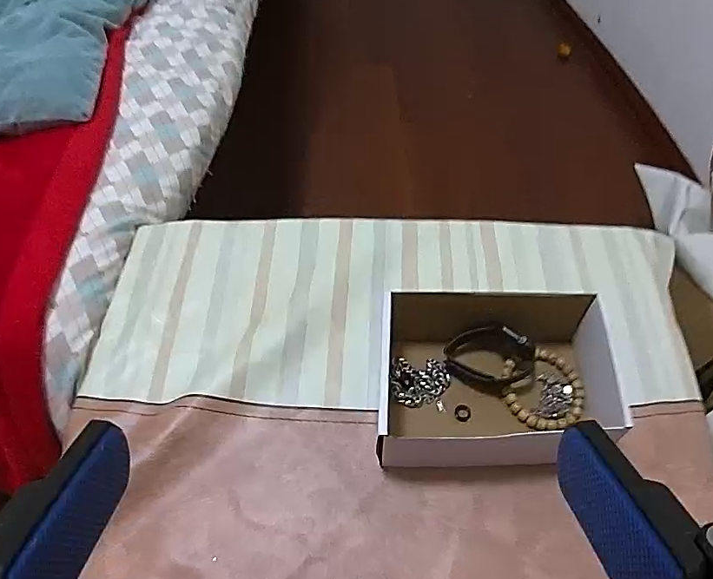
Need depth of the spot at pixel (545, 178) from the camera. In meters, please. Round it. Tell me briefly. Looks like 1.25m.
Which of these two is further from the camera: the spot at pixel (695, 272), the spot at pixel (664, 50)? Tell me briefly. The farther one is the spot at pixel (664, 50).
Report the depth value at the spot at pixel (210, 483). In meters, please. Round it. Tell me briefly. About 0.39m from the camera.
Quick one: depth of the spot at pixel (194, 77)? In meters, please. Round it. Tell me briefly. The depth is 0.73m.
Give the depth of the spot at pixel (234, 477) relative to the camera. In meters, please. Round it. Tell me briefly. Close to 0.39m.
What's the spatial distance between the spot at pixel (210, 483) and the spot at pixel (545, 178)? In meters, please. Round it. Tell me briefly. Roughly 1.12m in a straight line.
